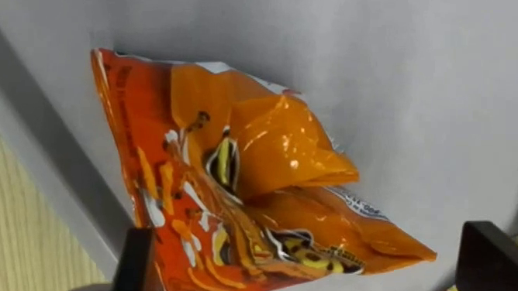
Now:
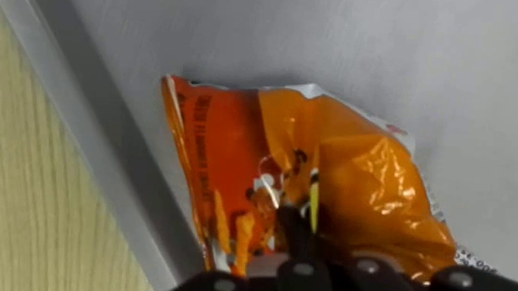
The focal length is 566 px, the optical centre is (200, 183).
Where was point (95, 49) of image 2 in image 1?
[13, 53]
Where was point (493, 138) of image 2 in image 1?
[372, 94]
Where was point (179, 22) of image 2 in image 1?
[81, 22]
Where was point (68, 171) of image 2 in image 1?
[7, 159]
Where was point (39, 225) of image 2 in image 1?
out of view
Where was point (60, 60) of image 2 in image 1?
out of view
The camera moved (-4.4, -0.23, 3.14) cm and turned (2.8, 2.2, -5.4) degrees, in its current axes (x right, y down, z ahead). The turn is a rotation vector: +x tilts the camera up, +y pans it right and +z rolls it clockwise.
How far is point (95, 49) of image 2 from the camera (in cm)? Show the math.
Same point in image 1: (13, 53)
Lens distortion: small
Without the rotation = (13, 53) rotated by (-2.8, -2.2, 5.4) degrees = (3, 62)
Shift in x = 3 - 95 = -92 px
Pixels from centre = 3 - 200 = -197 px
Depth = (focal length * move right - pixels from centre * move ahead) / shift = (566 * (-4.4) - (-197) * 3.14) / (-92) = (-2490.4 - (-618.58)) / (-92) = -1871.82 / (-92) = 20.3 cm
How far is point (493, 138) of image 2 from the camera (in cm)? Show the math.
Same point in image 1: (372, 94)
Lens distortion: small
Without the rotation = (372, 94) rotated by (-2.8, -2.2, 5.4) degrees = (354, 138)
Shift in x = 354 - 493 = -139 px
Pixels from centre = 354 - 200 = 154 px
Depth = (focal length * move right - pixels from centre * move ahead) / shift = (566 * (-4.4) - 154 * 3.14) / (-139) = (-2490.4 - 483.56) / (-139) = -2973.96 / (-139) = 21.4 cm
